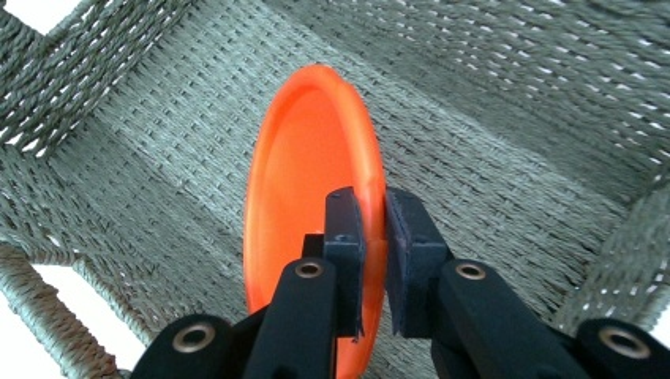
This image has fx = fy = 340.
spatial distance pixel (496,221) to pixel (206,40) (inches)	10.9
pixel (465,179) camera depth (inches)	9.2
pixel (496,221) depth value (inches)	8.8
real distance pixel (465,179) to pixel (146,168) (inches)	9.6
